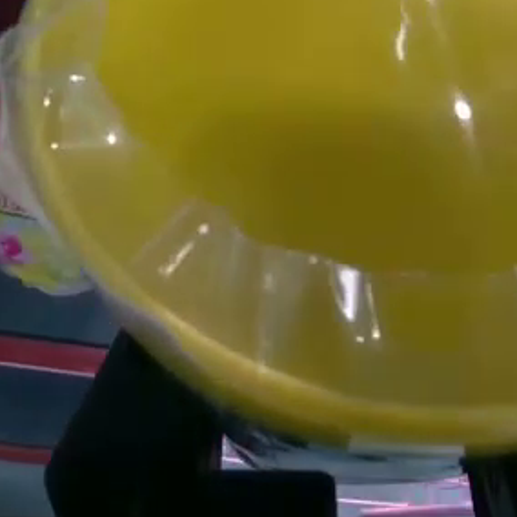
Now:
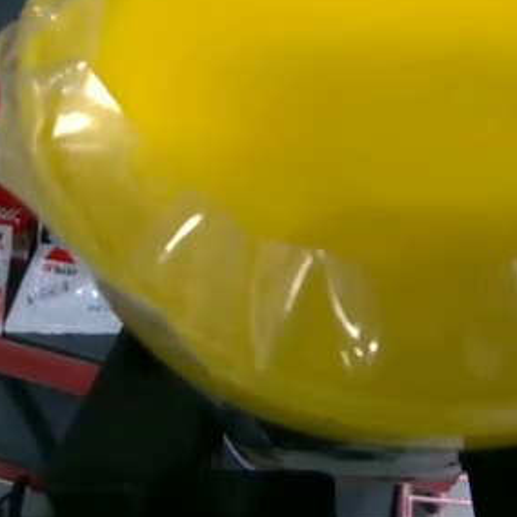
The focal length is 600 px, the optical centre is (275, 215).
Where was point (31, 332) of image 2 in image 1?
out of view
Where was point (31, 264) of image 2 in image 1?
out of view
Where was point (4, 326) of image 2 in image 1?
out of view
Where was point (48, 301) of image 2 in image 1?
out of view
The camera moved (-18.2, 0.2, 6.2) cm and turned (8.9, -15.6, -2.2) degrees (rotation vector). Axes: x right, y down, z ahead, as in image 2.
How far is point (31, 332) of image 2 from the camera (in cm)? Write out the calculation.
Same point in image 1: out of view, so can't triangulate
Depth by eye ≈ 64.7 cm
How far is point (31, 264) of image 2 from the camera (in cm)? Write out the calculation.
Same point in image 1: out of view, so can't triangulate
Depth by eye ≈ 66.6 cm
